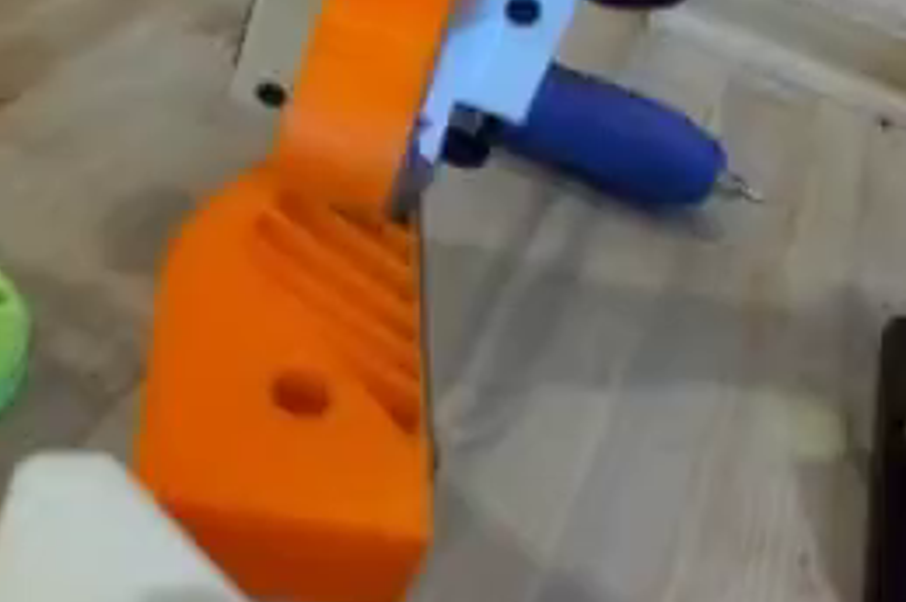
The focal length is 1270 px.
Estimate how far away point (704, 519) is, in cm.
44.2
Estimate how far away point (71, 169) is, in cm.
52.9
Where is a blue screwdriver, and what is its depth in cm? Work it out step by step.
Location: (603, 134)
Edge pixels: (616, 196), (660, 105)
Span in the image = sqrt((660 - 616)^2 + (196 - 105)^2) = 101 px
Actual span: about 4.7 cm
Depth = focal length * actual span / span in the image = 1270 * 4.7 / 101 = 59.1 cm
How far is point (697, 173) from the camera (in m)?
0.597
